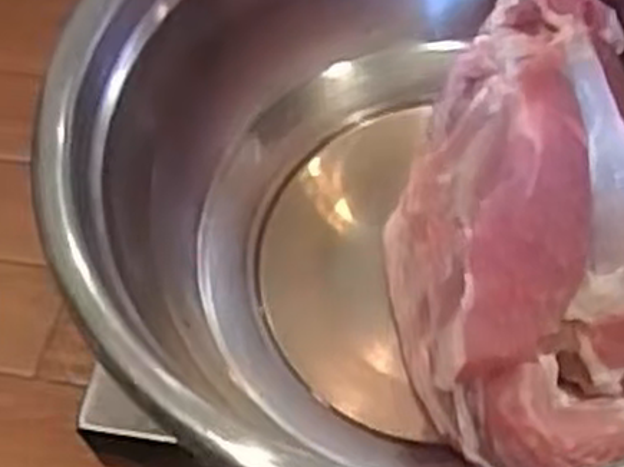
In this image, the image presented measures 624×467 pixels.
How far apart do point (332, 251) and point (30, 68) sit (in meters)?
1.072

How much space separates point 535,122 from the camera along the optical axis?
1.261 feet

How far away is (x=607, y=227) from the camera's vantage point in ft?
1.301

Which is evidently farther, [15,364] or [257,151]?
[15,364]

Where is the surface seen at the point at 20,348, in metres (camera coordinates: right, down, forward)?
(-0.338, 0.134, 1.300)

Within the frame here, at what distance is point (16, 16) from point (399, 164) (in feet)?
3.644

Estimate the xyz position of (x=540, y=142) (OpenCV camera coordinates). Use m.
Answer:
(0.081, -0.032, 0.383)

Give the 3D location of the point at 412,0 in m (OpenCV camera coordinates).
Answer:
(0.046, -0.106, 0.490)

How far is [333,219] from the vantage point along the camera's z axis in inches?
18.97

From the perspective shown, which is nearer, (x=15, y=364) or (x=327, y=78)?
(x=327, y=78)

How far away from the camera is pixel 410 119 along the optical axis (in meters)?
0.501

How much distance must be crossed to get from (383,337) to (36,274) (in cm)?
93.4

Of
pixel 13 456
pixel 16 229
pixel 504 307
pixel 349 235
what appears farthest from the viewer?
pixel 16 229

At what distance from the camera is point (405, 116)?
50.1 centimetres

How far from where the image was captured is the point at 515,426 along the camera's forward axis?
0.364 metres

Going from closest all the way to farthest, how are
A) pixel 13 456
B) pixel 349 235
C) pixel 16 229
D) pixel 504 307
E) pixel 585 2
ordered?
pixel 504 307, pixel 585 2, pixel 349 235, pixel 13 456, pixel 16 229

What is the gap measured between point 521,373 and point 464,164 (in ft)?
0.311

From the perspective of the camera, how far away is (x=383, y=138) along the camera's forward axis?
50.3 cm

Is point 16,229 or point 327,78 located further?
point 16,229

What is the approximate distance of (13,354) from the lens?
129.8cm

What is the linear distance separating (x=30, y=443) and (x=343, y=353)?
84.0cm

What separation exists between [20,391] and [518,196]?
39.45 inches

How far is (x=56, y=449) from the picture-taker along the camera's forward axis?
4.086 feet
